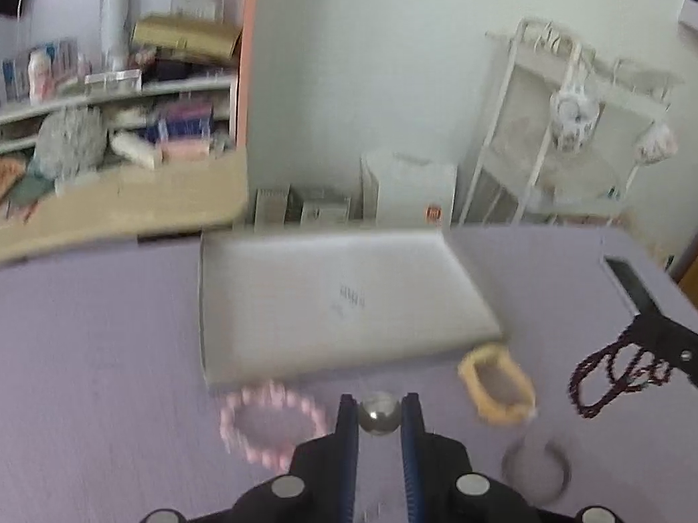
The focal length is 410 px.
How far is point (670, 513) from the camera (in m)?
0.305
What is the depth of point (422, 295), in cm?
45.2
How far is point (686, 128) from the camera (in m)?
1.160
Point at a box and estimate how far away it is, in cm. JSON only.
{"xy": [405, 192], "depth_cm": 100.0}
